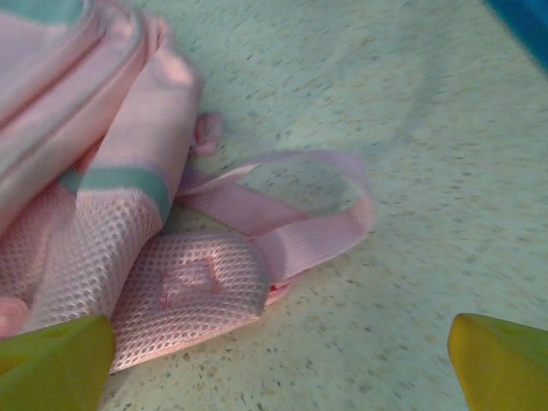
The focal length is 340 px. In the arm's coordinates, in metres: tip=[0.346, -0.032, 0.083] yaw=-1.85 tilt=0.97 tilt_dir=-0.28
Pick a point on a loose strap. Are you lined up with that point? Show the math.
Loose strap: at (291, 214)
Going straight down, the gripper lands at: (279, 358)
Gap right in the image ≈ 0.008 m
Gap up in the image ≈ 0.074 m
Image right, in the arm's axes = (cos(yaw), sin(yaw)) = (cos(-1.85), sin(-1.85)) = (-0.276, -0.961)
Image up, in the arm's axes = (-sin(yaw), cos(yaw)) = (0.961, -0.276)
Move = gap right × image right + gap up × image up = 0.008 × (-0.276, -0.961) + 0.074 × (0.961, -0.276) = (0.069, -0.028) m
Goal = tip + move = (0.346, -0.032) + (0.069, -0.028) = (0.415, -0.060) m
Length of the move = √(0.069² + (-0.028)²) = 0.074 m
Lined up (within 0.02 m)? 0.074 ≥ 0.02, so no
